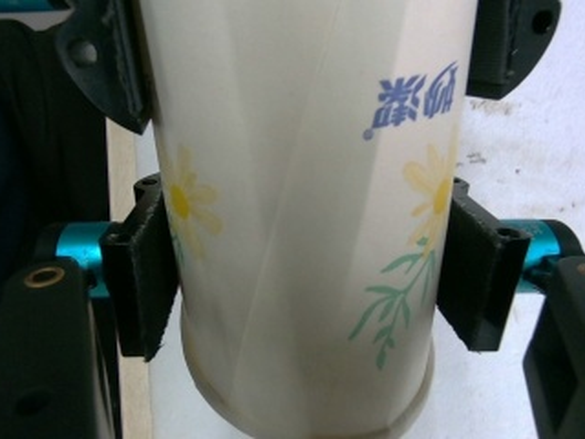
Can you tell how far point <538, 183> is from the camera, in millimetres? 200 mm
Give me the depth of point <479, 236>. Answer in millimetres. 82 mm
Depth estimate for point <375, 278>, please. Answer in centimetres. 7.6 cm
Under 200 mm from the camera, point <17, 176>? no
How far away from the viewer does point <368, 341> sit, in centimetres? 8.1 cm
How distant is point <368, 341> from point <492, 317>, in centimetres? 2.6 cm
